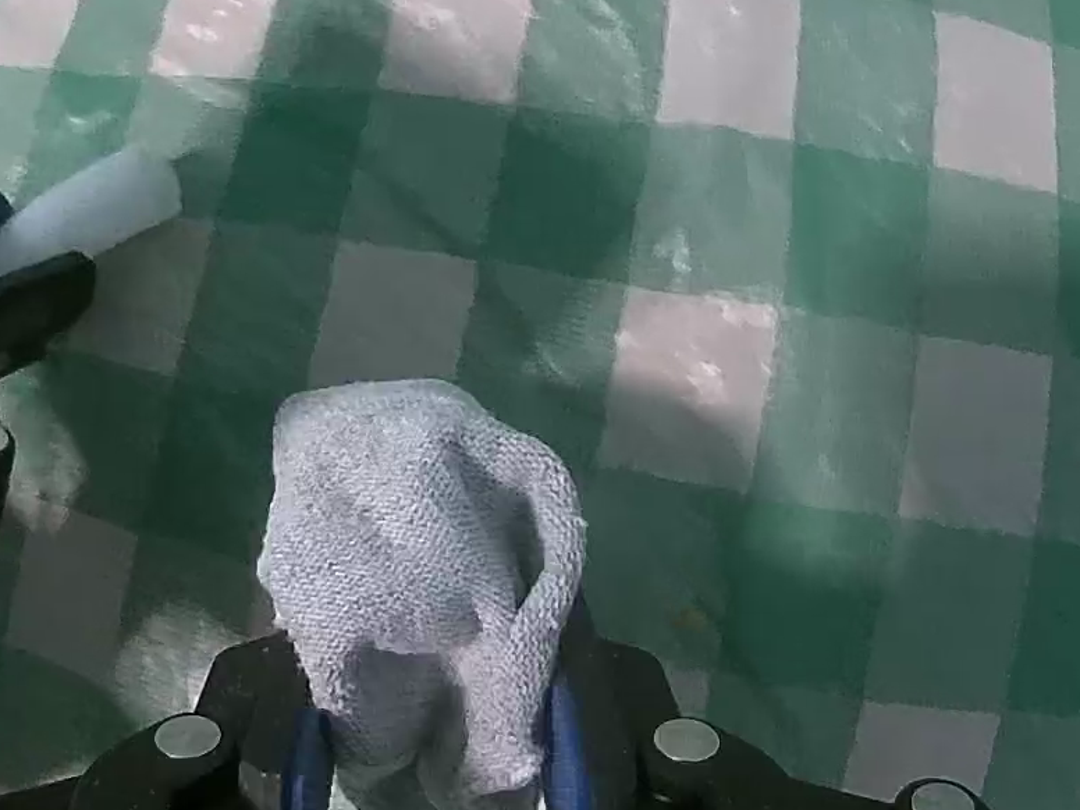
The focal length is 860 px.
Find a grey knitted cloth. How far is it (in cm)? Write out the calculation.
Pixel: (421, 544)
Opposite edges: (272, 598), (559, 633)
Apparent span = sqrt((559 - 272)**2 + (633 - 598)**2) = 289 px
Real span ~ 3.3 cm
Depth = focal length * real span / apparent span = 860 * 3.3 / 289 = 9.8 cm
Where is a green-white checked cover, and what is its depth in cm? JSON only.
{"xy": [986, 199], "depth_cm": 14.6}
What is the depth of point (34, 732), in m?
0.169
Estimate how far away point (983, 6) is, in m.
0.148
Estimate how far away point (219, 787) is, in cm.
7.3
